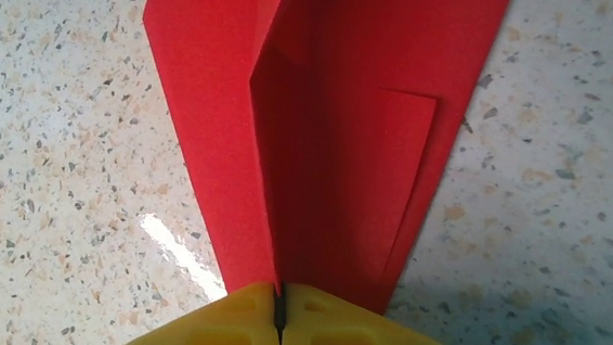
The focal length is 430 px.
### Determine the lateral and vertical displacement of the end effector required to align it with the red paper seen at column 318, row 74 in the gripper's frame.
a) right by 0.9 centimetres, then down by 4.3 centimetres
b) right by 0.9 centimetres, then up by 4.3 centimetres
b) right by 0.9 centimetres, then up by 4.3 centimetres

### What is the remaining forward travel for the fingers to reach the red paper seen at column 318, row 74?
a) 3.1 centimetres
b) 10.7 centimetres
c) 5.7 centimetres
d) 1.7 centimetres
a) 3.1 centimetres

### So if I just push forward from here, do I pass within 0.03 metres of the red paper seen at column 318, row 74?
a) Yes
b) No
b) No

